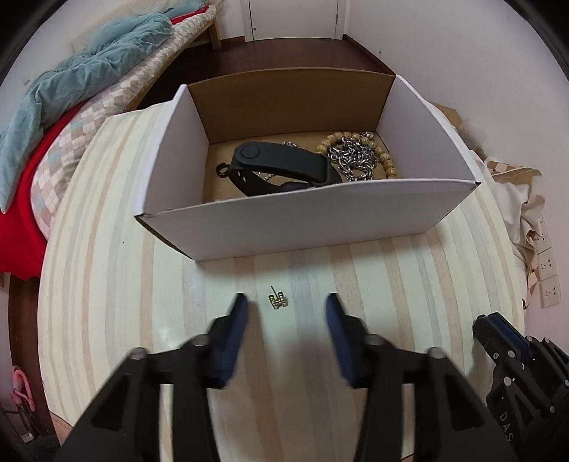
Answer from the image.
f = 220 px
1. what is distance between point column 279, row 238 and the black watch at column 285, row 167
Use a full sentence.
Between point column 279, row 238 and the black watch at column 285, row 167, the distance is 4.0 cm.
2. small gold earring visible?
Yes
